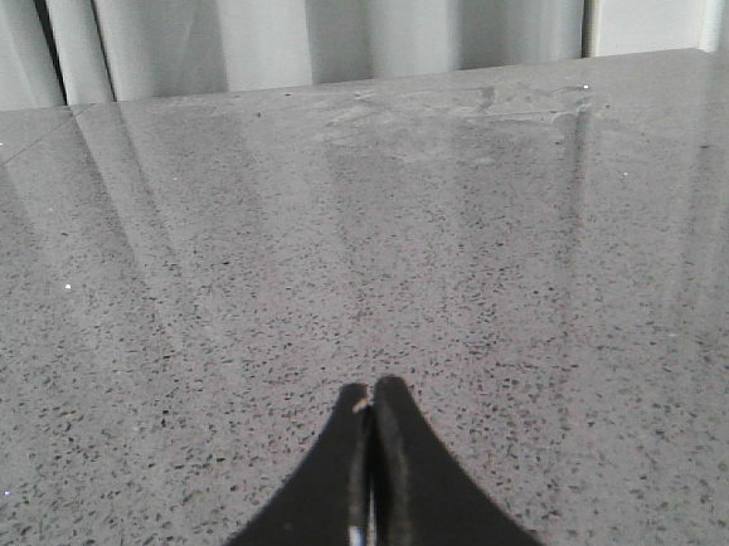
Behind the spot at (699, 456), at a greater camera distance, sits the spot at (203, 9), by 470 millimetres.
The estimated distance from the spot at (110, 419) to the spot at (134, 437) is 16 millimetres.
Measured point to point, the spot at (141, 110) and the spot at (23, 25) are 151 millimetres apart.
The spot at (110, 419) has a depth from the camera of 238 millimetres.
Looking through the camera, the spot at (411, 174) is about 433 millimetres away.
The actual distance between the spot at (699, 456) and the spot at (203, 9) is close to 643 millimetres.
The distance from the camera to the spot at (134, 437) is 228 millimetres.
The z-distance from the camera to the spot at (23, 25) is 659 millimetres.
